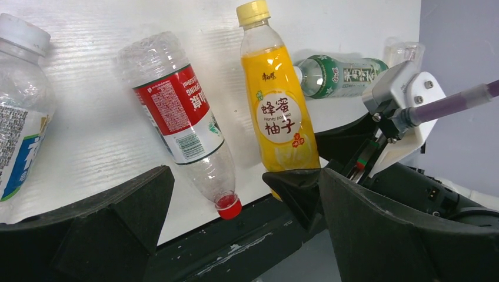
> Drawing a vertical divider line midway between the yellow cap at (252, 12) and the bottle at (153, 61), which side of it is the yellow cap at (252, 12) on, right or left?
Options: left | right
right
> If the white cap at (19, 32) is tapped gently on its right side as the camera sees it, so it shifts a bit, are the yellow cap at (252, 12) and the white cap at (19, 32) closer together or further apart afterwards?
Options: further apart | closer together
further apart
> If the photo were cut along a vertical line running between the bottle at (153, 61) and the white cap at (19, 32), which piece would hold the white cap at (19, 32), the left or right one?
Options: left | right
left
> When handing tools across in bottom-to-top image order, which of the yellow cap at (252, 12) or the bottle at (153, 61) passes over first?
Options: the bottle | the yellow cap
the bottle
